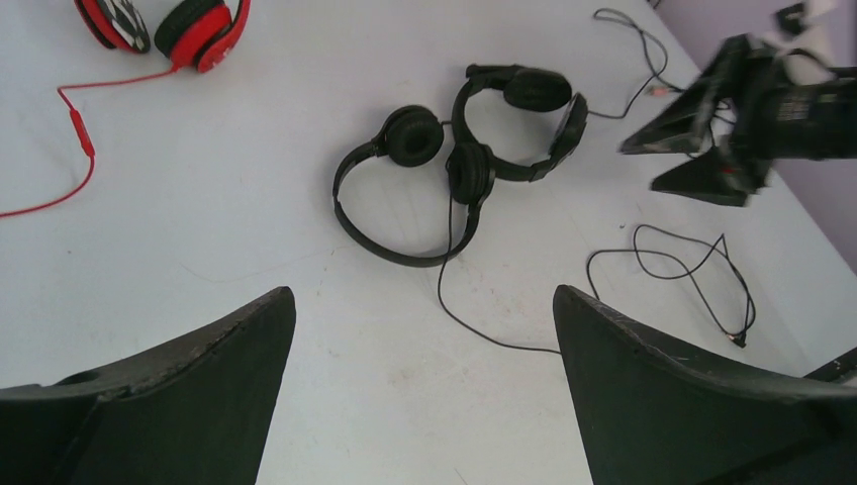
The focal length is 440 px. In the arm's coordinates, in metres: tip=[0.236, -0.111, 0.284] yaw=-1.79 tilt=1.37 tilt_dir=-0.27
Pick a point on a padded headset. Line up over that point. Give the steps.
Padded headset: pixel (408, 140)
Going straight down, the gripper lands at: (353, 403)
Gap right in the picture ≈ 0.036 m
Gap up in the picture ≈ 0.268 m
Picture right, in the arm's axes = (cos(yaw), sin(yaw)) = (cos(-1.79), sin(-1.79)) = (-0.217, -0.976)
Picture up, in the arm's axes = (-sin(yaw), cos(yaw)) = (0.976, -0.217)
Move = gap right * picture right + gap up * picture up = 0.036 * (-0.217, -0.976) + 0.268 * (0.976, -0.217) = (0.254, -0.093) m
Goal = tip + move = (0.236, -0.111) + (0.254, -0.093) = (0.490, -0.204) m
Length of the move = sqrt(0.254^2 + (-0.093)^2) = 0.270 m
Lined up already (within 0.02 m)? 0.270 >= 0.02, so no
